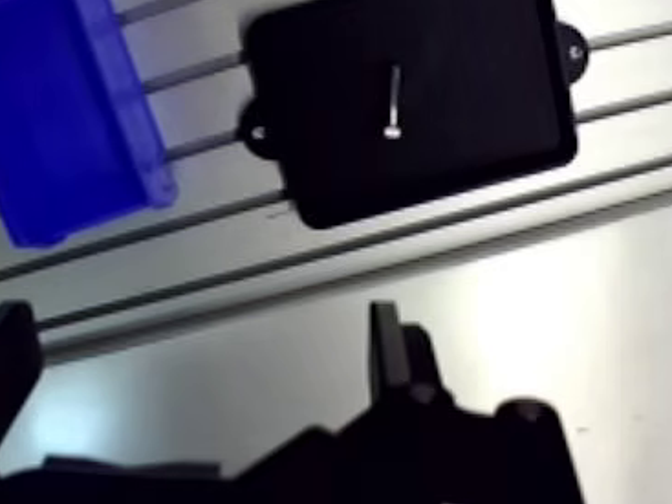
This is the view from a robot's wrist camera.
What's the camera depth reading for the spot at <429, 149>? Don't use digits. forty-seven centimetres
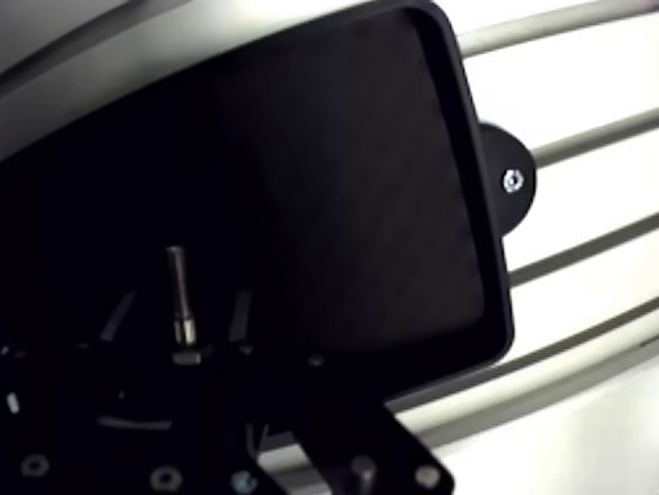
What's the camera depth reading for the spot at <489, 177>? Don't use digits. seventeen centimetres
